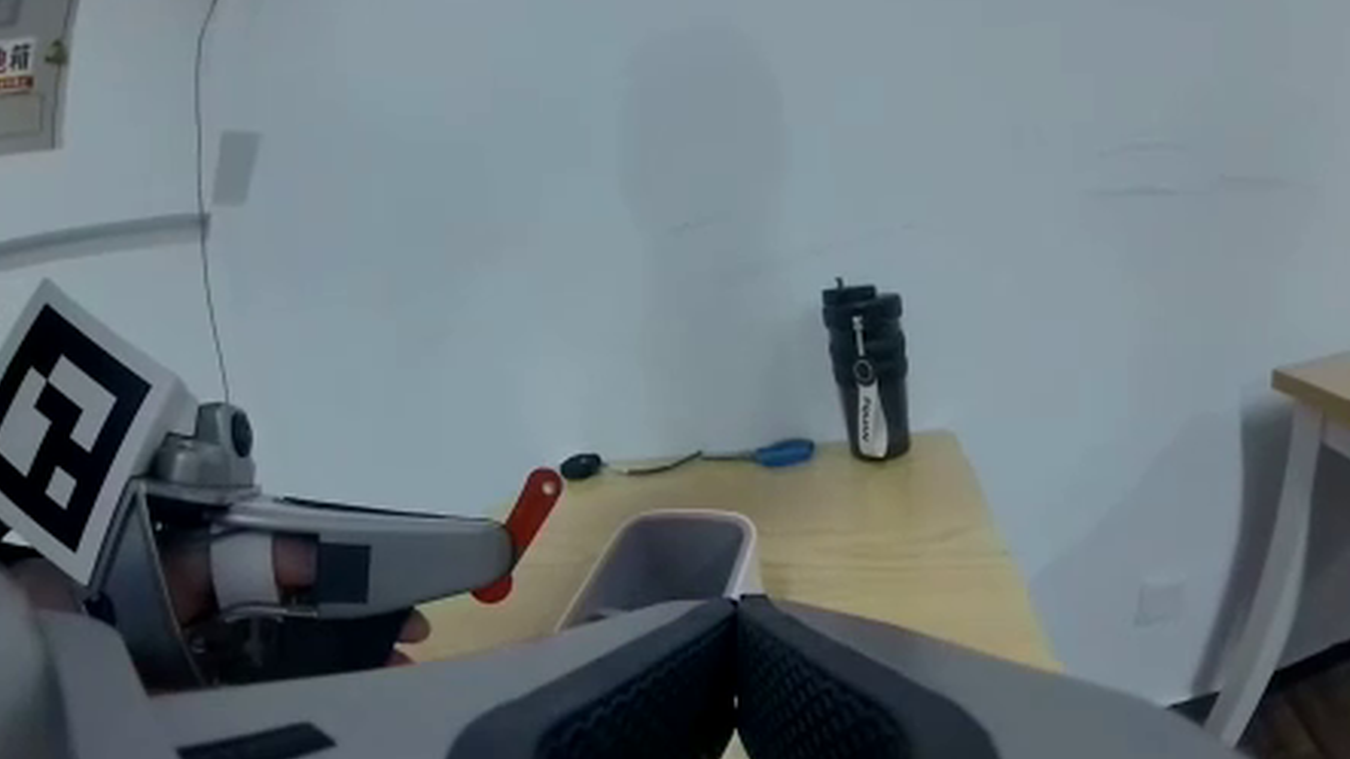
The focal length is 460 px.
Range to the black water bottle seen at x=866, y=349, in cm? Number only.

44.8

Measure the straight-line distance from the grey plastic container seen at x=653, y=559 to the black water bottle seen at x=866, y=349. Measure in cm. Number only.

28.5

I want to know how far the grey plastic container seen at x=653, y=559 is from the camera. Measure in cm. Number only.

27.7

